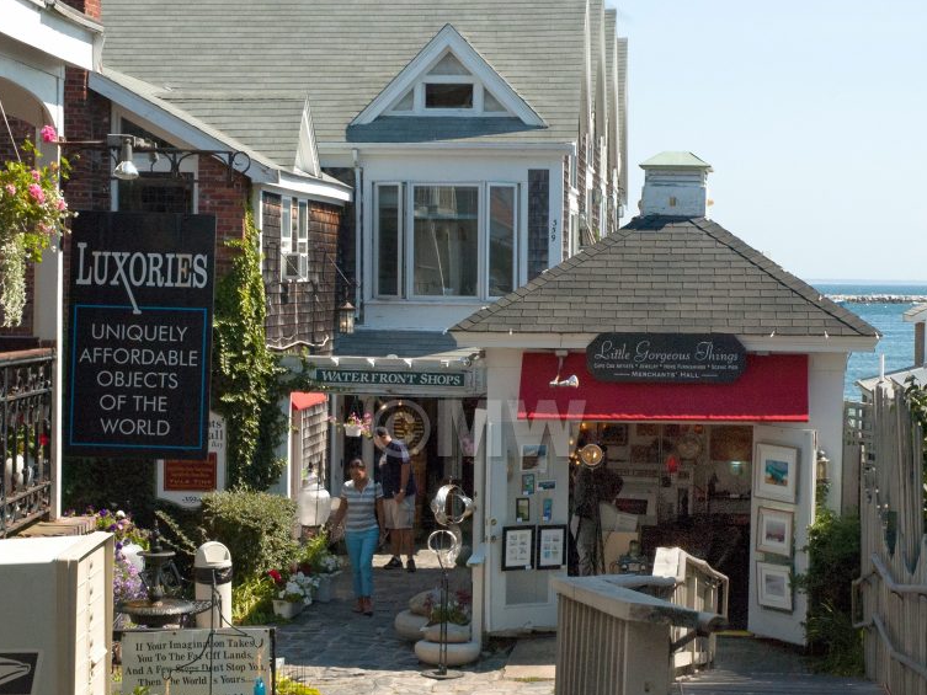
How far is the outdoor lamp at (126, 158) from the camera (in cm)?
1232.0
